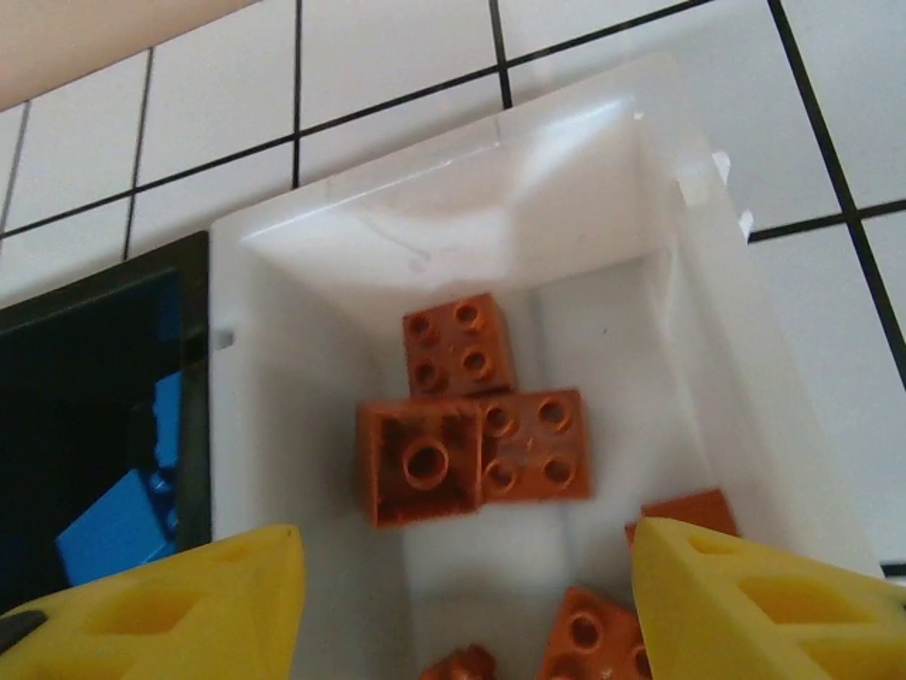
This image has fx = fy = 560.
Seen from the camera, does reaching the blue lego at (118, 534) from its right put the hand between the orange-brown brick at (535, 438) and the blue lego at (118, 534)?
Yes
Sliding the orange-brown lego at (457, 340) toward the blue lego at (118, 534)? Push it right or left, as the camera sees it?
Left
